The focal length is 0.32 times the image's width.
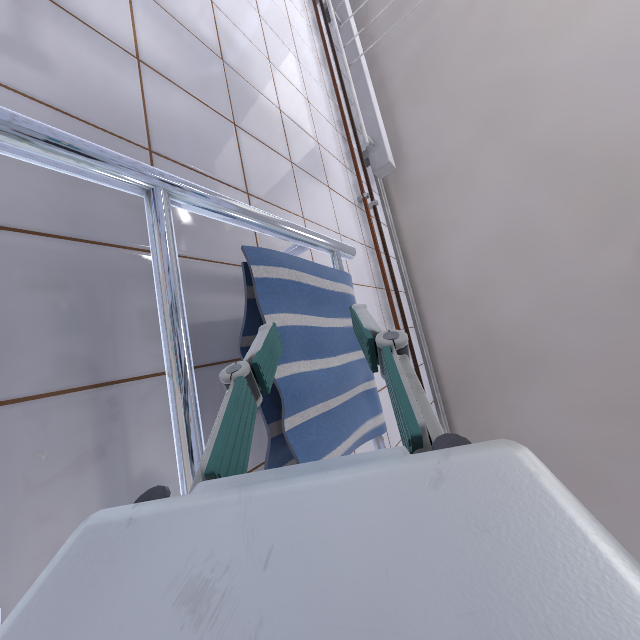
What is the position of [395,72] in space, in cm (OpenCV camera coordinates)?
(33.1, -108.6, 101.6)

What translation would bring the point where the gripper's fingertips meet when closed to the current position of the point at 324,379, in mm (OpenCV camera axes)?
(9, 60, 110)

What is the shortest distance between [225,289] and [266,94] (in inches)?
21.58

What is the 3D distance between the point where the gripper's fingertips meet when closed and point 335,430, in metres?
0.164

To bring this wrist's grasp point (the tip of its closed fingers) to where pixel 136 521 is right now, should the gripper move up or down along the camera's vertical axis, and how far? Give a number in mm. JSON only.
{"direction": "down", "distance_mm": 28}

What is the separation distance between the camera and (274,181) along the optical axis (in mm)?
508

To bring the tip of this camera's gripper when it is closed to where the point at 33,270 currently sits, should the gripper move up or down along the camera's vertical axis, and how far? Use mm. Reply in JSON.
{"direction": "up", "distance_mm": 58}

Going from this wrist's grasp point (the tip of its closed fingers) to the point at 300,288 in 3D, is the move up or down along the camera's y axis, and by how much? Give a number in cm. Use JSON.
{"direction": "up", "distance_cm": 5.4}

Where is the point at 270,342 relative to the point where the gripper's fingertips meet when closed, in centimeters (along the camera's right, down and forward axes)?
(-3.1, 0.3, -1.0)

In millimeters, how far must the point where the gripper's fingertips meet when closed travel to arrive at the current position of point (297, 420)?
123

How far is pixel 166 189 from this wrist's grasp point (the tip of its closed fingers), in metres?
0.195

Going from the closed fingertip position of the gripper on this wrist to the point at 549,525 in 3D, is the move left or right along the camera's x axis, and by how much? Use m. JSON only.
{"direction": "right", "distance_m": 0.036}

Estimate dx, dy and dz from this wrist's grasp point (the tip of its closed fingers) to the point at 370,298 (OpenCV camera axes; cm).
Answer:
(16.2, -8.0, 55.3)

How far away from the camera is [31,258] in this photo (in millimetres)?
214

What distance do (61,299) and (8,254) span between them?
5.0 centimetres

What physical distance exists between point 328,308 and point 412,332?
2.302ft

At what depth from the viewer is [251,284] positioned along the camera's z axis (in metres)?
0.280

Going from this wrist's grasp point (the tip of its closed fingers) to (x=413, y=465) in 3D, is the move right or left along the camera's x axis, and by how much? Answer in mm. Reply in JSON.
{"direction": "right", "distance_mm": 22}

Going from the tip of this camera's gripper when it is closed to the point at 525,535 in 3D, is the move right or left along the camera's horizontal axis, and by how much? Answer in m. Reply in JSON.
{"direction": "right", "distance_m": 0.033}

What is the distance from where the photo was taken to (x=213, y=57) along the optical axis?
45.9cm
